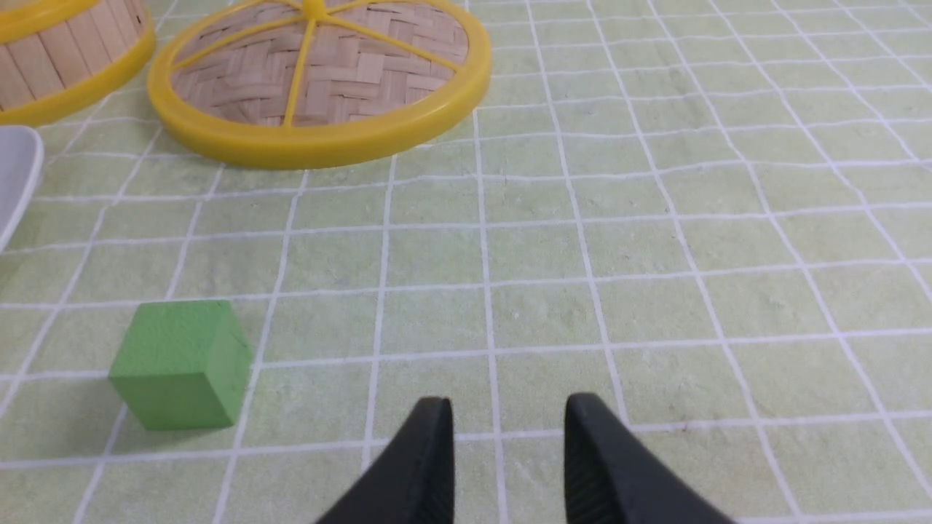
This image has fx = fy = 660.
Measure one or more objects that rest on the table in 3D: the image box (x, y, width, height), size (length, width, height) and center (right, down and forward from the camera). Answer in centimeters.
- green block: [108, 301, 145, 129], [3.6, 3.4, 3.5], [-10.4, 4.1, 25.3] cm

